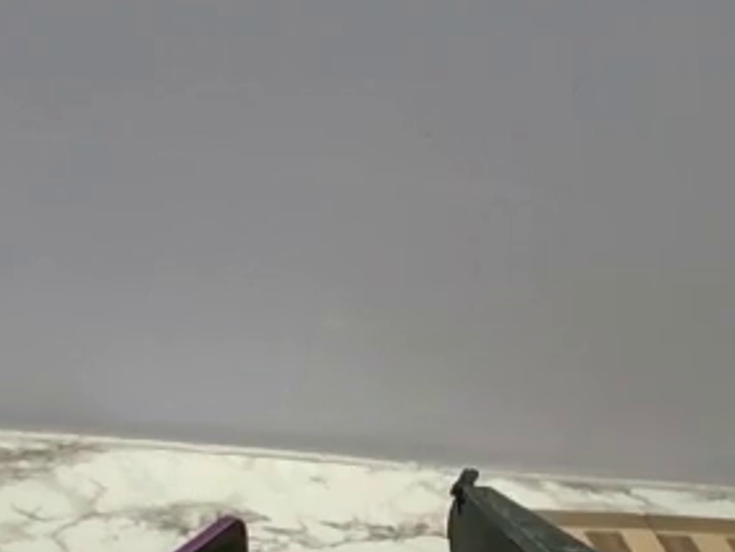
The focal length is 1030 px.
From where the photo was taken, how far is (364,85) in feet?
2.28

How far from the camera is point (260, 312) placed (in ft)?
2.50

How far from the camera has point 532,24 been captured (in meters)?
0.70

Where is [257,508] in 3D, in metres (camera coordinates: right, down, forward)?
(-0.082, 0.174, 0.751)

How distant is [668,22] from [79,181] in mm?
399

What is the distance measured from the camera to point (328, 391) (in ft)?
2.65

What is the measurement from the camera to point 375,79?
27.33 inches

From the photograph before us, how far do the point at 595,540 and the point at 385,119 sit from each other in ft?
1.14

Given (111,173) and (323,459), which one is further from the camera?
(323,459)

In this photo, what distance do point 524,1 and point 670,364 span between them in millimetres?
333

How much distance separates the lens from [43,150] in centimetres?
66.7

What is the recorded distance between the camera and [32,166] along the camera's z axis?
0.67 metres

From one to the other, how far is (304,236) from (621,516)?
33.1 cm

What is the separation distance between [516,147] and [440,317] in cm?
13.9

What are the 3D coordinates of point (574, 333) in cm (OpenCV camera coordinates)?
(15.7, 4.7, 83.0)

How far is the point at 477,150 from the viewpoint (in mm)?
736

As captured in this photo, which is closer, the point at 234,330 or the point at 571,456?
the point at 234,330

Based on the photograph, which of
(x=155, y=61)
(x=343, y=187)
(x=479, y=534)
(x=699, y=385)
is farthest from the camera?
(x=699, y=385)

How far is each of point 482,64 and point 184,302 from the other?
26.1 centimetres

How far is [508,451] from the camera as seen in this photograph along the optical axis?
2.874 ft

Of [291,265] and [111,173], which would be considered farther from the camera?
[291,265]

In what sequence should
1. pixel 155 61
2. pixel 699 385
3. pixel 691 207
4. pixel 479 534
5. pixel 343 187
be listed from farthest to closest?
pixel 699 385 > pixel 691 207 > pixel 343 187 > pixel 155 61 > pixel 479 534

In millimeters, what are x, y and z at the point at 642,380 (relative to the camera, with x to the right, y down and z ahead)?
(218, 86, 866)
